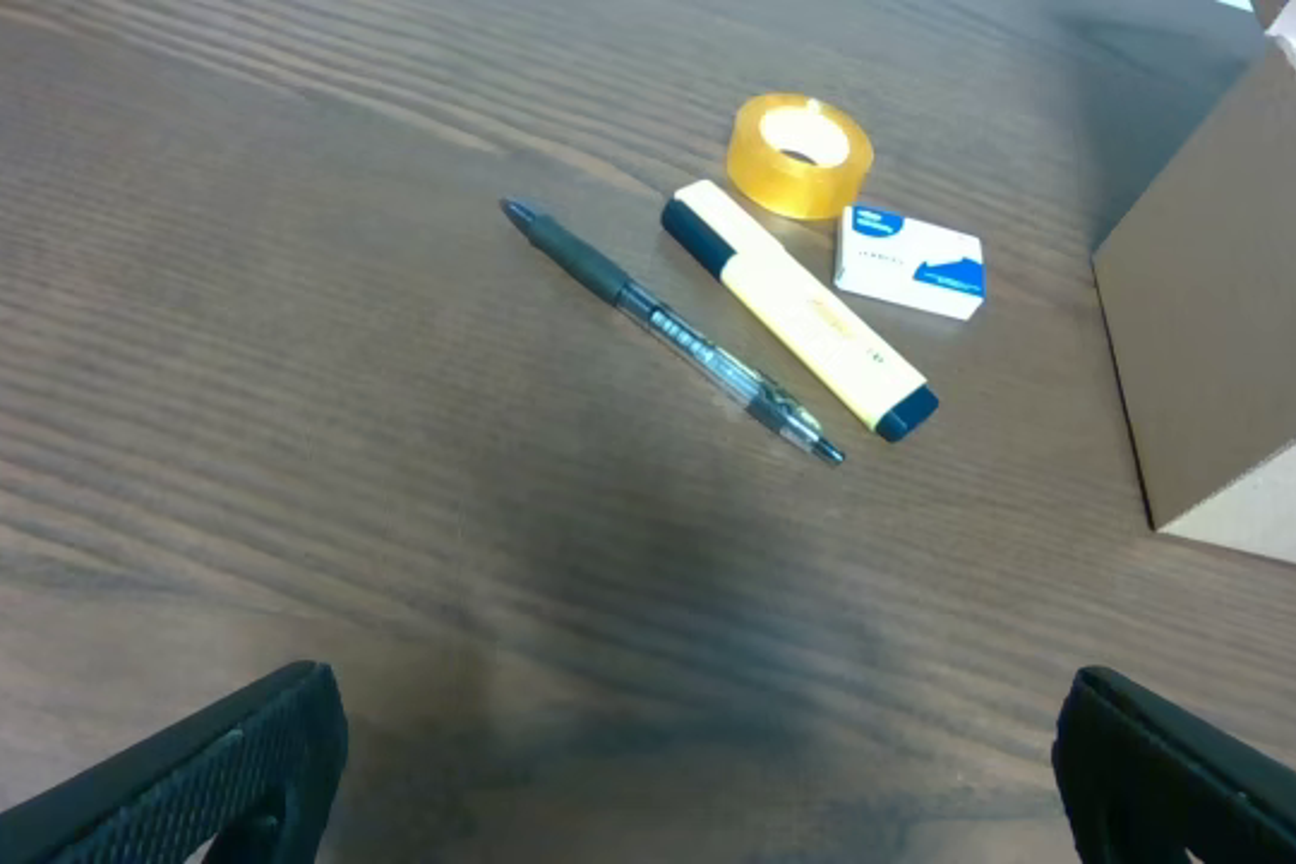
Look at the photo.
the black pen at 596,272 depth from viewpoint: 0.255 metres
the yellow highlighter at 819,327 observed depth: 0.255 metres
the yellow highlighter at 819,327 span: 0.114 metres
